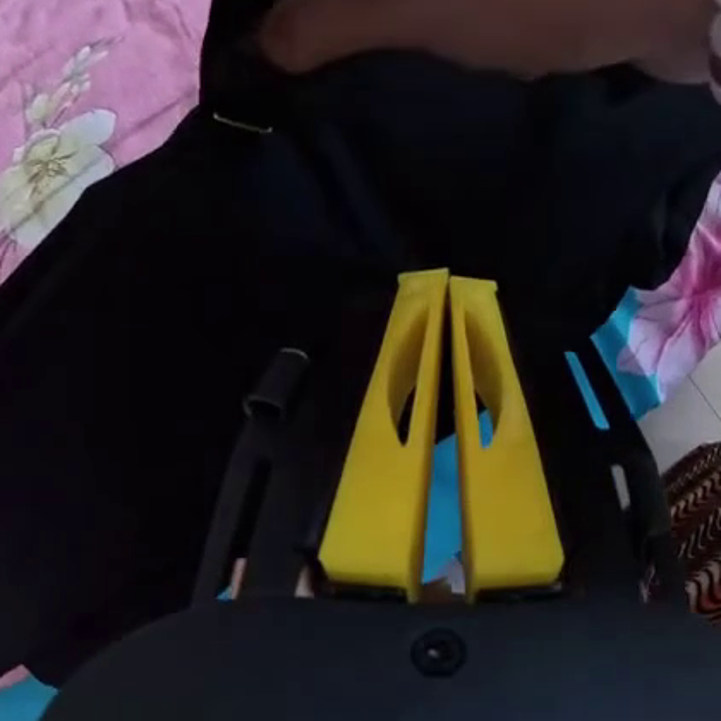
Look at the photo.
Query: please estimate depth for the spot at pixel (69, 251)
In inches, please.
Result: 8.5
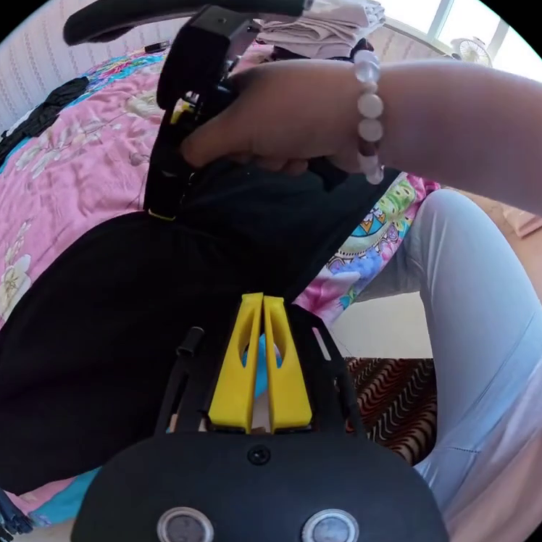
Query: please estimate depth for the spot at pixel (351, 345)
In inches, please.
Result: 31.2
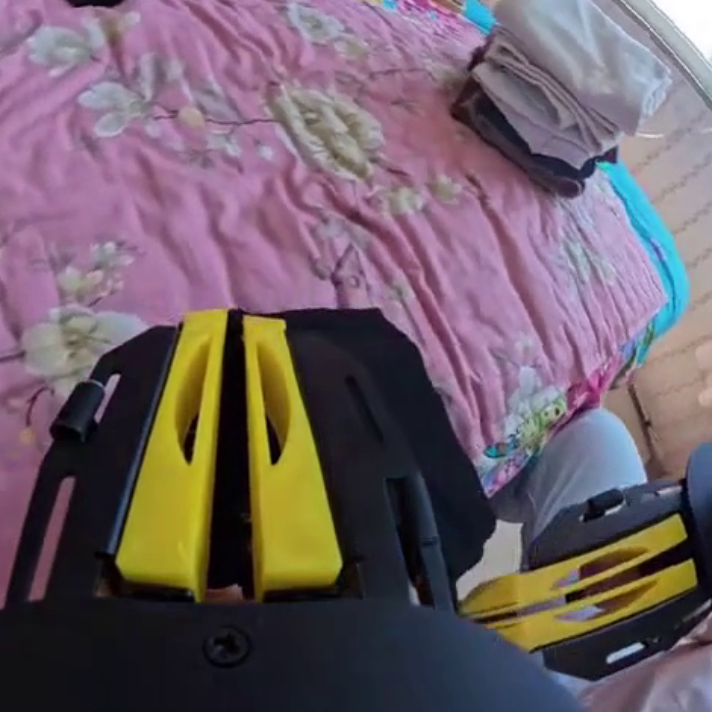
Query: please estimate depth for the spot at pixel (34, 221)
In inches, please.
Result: 12.1
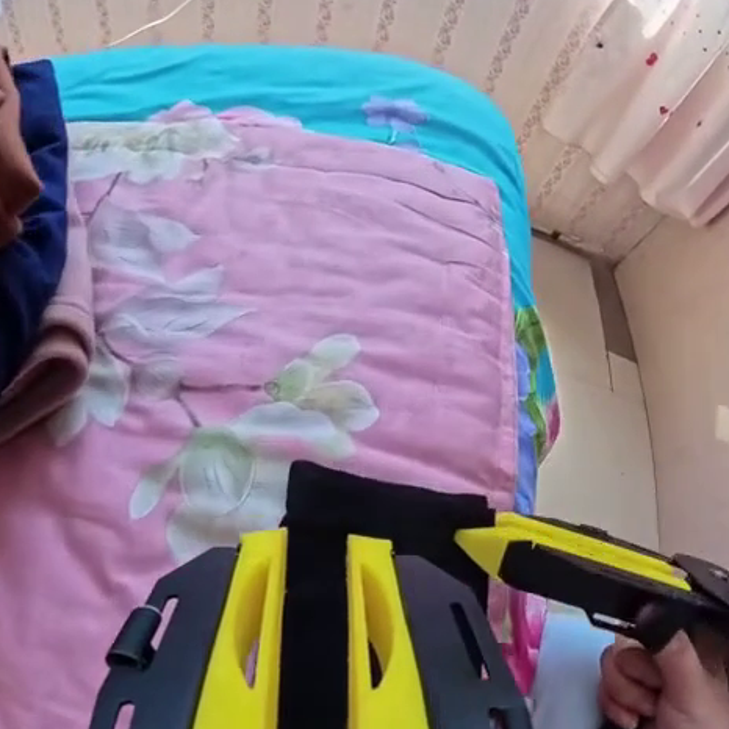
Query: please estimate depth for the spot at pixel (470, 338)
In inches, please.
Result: 13.3
